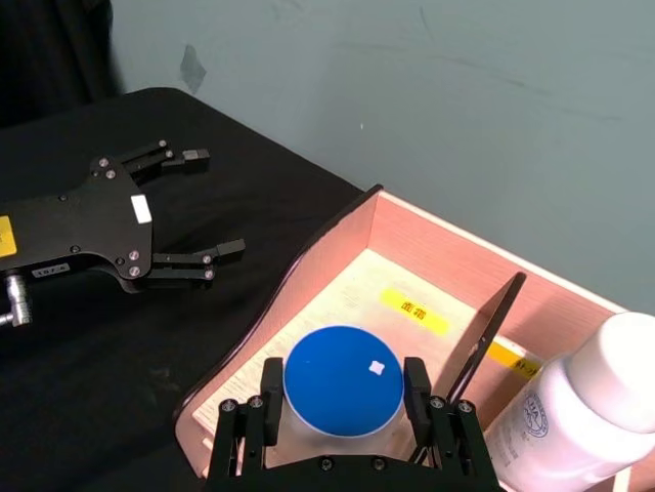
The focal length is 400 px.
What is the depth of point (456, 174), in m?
0.425
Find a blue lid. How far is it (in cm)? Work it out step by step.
Location: (343, 382)
Endpoints: (284, 381), (402, 381)
Size in pixels = 402 - 284 = 118 px
Actual size ~ 4.7 cm
Depth = focal length * actual size / size in pixels = 400 * 4.7 / 118 = 15.9 cm
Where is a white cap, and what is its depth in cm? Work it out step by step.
Location: (620, 371)
Endpoints: (610, 318), (610, 421)
Size in pixels = 421 - 318 = 103 px
Actual size ~ 3.6 cm
Depth = focal length * actual size / size in pixels = 400 * 3.6 / 103 = 14.0 cm
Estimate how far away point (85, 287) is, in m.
0.373
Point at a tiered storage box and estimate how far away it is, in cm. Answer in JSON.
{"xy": [430, 247], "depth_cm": 27.7}
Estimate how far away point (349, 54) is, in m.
0.439
